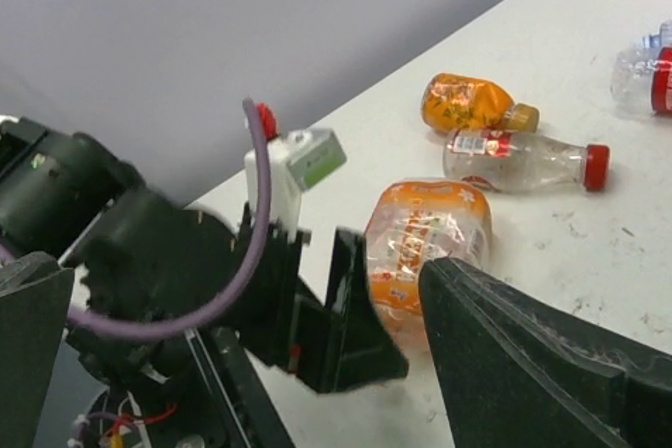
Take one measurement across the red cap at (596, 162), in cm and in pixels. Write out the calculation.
Actual size ≈ 4.2 cm
Opposite edges: (594, 191), (598, 146)
Size in the image = √((598 - 594)² + (191 - 146)²) = 45 px
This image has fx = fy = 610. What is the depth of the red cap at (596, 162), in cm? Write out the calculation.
Distance from the camera = focal length × actual size / size in the image = 610 × 4.2 / 45 = 56.9 cm
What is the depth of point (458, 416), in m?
0.124
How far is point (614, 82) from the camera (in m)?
0.607
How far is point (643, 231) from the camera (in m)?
0.527
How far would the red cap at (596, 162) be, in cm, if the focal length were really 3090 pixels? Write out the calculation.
Distance from the camera = focal length × actual size / size in the image = 3090 × 4.2 / 45 = 288.4 cm
